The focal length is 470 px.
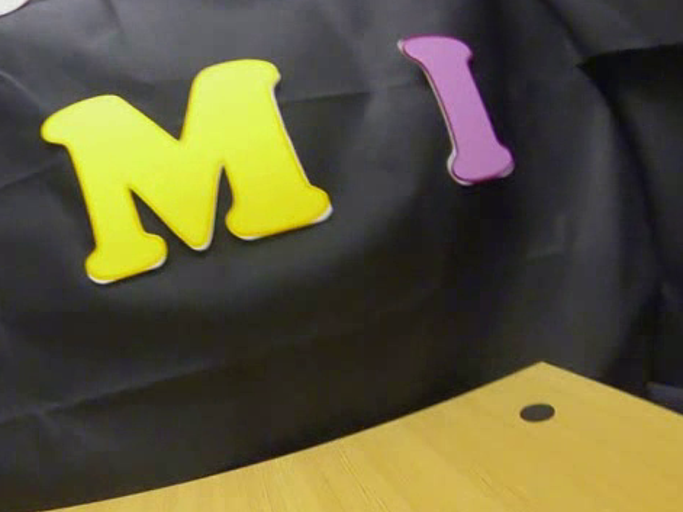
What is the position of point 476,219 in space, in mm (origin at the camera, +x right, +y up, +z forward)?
(216, 72, 719)

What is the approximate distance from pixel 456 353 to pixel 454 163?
0.33 metres

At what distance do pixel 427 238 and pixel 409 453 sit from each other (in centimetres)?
33.8

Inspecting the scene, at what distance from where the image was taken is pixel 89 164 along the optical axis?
1.777ft

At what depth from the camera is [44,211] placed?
1.707 ft

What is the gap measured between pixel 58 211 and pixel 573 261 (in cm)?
84.2

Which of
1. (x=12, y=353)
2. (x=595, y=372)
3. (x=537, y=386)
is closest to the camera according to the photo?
(x=12, y=353)

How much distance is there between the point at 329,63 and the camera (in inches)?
26.23

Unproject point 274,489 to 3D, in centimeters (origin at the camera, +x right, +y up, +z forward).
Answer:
(-6.8, -32.2, 49.8)

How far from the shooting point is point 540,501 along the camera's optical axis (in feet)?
1.28

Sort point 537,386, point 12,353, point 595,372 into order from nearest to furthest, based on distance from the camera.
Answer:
point 12,353, point 537,386, point 595,372

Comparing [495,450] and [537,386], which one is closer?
[495,450]

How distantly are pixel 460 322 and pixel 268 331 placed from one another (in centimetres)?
30.0

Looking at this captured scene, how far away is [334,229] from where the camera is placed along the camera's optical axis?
2.069 ft

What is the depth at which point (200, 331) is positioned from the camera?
0.57 meters

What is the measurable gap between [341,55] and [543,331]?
59.7 cm

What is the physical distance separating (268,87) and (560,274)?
1.940 ft

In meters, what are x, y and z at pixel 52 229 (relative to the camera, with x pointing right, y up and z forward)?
(-0.366, 0.055, 0.521)

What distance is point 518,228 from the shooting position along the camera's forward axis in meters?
0.75

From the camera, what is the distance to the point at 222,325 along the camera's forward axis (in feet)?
1.89

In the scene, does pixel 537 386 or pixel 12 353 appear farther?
pixel 537 386

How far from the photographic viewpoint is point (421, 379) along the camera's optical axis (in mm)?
678
